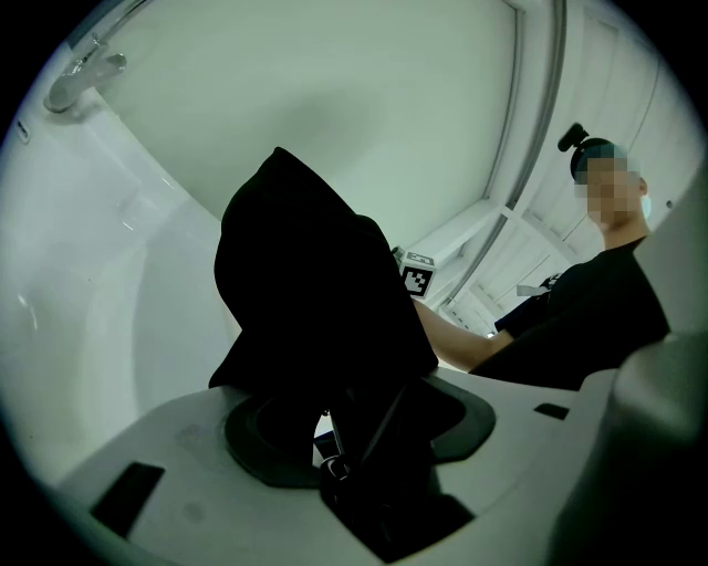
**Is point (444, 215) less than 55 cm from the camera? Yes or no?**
No

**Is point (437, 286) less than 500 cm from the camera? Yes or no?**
Yes

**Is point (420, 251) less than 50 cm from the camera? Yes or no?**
No

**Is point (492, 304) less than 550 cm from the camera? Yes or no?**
Yes

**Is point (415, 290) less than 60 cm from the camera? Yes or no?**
Yes

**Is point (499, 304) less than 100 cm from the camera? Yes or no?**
No

